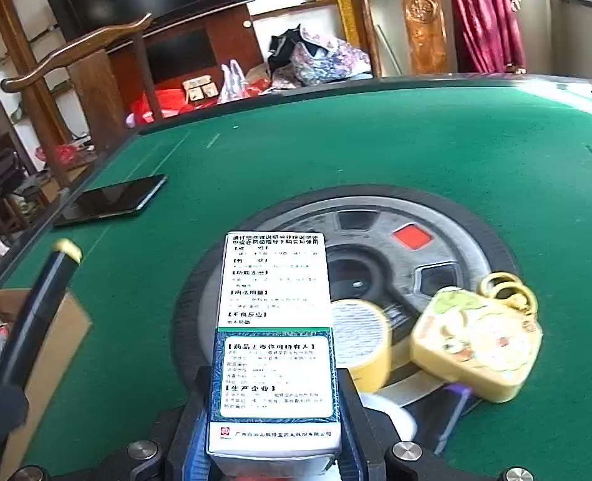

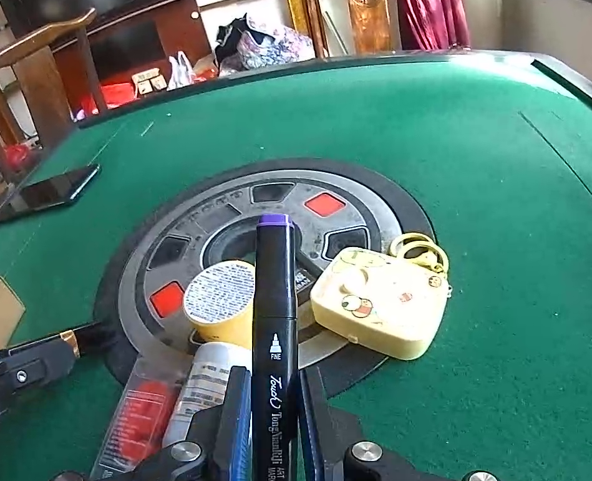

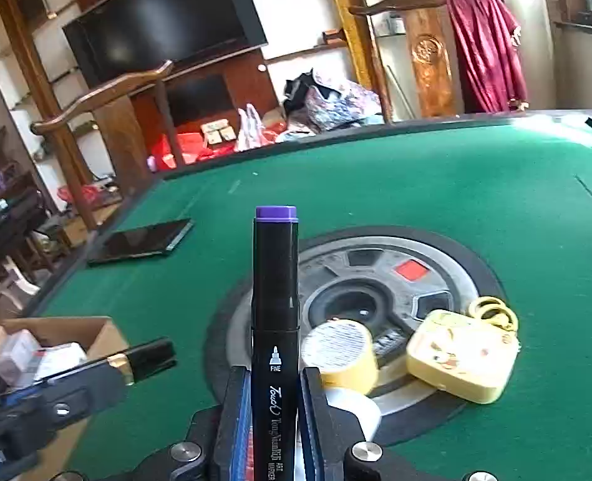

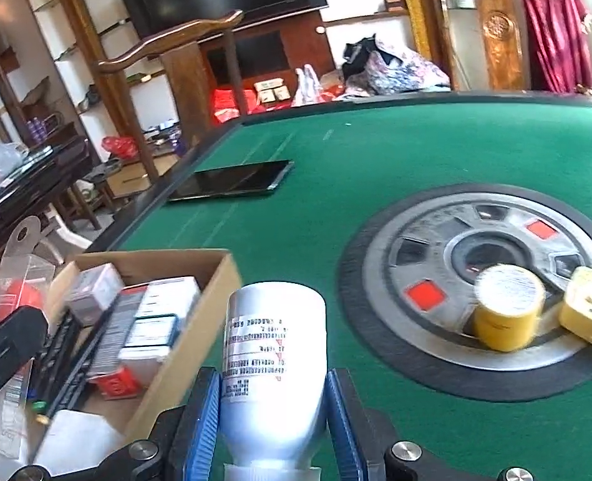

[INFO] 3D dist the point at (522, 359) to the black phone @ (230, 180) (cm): 38.1
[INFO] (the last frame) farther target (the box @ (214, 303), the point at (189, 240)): point at (189, 240)
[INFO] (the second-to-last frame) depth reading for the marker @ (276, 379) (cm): 10.4
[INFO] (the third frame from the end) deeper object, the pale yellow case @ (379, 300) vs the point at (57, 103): point at (57, 103)
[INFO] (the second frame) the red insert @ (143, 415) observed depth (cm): 15.2
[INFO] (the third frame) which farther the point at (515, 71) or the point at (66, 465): point at (515, 71)
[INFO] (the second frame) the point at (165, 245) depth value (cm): 27.0
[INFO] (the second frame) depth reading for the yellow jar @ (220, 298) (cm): 17.3
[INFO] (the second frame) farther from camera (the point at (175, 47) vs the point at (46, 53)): point at (175, 47)
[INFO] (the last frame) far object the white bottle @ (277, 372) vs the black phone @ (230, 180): black phone
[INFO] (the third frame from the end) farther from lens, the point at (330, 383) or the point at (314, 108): point at (314, 108)
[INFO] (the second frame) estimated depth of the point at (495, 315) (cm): 17.7
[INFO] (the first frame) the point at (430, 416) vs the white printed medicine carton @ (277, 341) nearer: white printed medicine carton @ (277, 341)
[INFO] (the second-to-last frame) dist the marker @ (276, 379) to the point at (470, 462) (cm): 13.1
